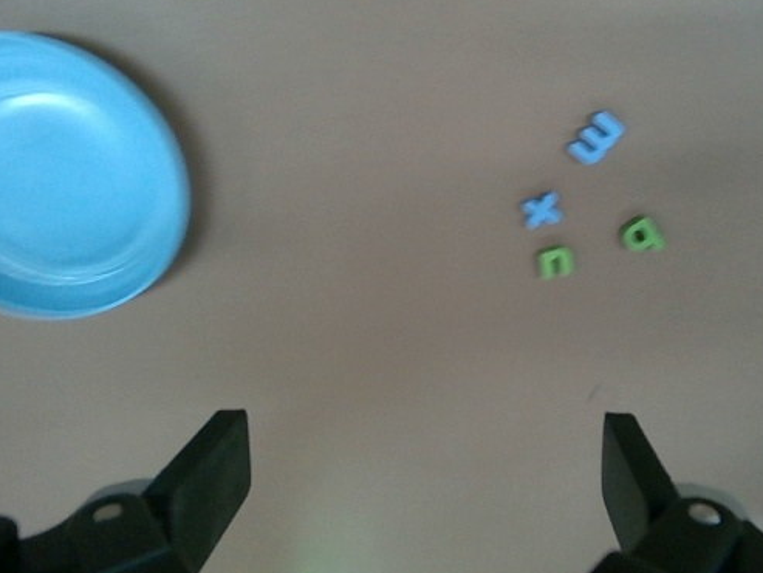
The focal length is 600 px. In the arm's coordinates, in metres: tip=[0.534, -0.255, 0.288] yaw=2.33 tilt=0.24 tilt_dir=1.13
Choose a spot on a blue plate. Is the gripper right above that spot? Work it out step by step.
Blue plate: pixel (75, 172)
Where the gripper would land: (412, 179)
Gap right in the image ≈ -0.237 m
Gap up in the image ≈ 0.018 m
Image right, in the arm's axes = (cos(yaw), sin(yaw)) = (cos(2.33), sin(2.33)) = (-0.688, 0.725)
Image up, in the arm's axes = (-sin(yaw), cos(yaw)) = (-0.725, -0.688)
Move = gap right × image right + gap up × image up = -0.237 × (-0.688, 0.725) + 0.018 × (-0.725, -0.688) = (0.150, -0.184) m
New position = tip + move = (0.534, -0.255) + (0.150, -0.184) = (0.684, -0.439) m
Length of the move = √(0.150² + (-0.184)²) = 0.237 m
Lined up (within 0.02 m)? 0.237 ≥ 0.02, so no
